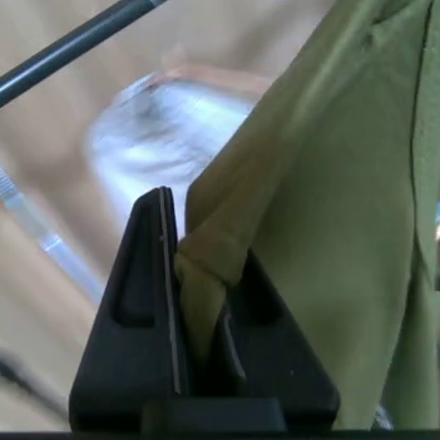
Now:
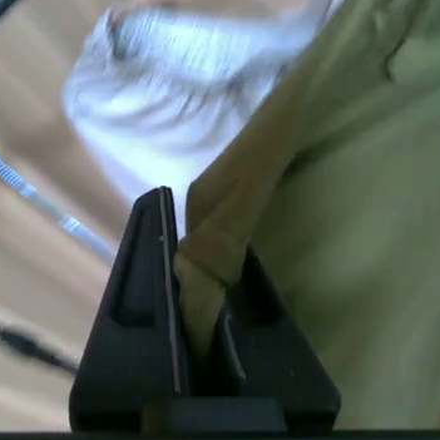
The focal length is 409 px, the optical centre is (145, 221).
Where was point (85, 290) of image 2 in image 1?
[64, 319]
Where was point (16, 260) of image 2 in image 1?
[3, 281]
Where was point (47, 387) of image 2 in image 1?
[7, 412]
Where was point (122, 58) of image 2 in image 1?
[146, 117]
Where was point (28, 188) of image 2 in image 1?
[28, 214]
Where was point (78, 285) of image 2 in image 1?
[58, 313]
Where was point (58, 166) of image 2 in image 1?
[61, 198]
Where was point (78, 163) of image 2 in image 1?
[80, 198]
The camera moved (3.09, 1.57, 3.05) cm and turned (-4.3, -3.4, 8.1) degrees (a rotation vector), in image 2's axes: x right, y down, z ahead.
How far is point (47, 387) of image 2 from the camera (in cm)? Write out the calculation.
Match in image 1: (7, 412)
Lens distortion: small
With the camera's turn undone = (7, 412) rotated by (4.3, 3.4, -8.1) degrees = (62, 388)
Shift in x = 62 - 47 = 15 px
Pixels from centre = 62 - 145 = -83 px
Depth = (focal length * move right - pixels from centre * move ahead) / shift = (409 * 3.09 - (-83) * 3.05) / 15 = (1263.81 - (-253.15)) / 15 = 1516.96 / 15 = 101.1 cm
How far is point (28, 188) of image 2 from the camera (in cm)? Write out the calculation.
Match in image 1: (28, 214)
Lens distortion: small
With the camera's turn undone = (28, 214) rotated by (4.3, 3.4, -8.1) degrees = (52, 198)
Shift in x = 52 - 28 = 24 px
Pixels from centre = 52 - 145 = -93 px
Depth = (focal length * move right - pixels from centre * move ahead) / shift = (409 * 3.09 - (-93) * 3.05) / 24 = (1263.81 - (-283.65)) / 24 = 1547.46 / 24 = 64.5 cm
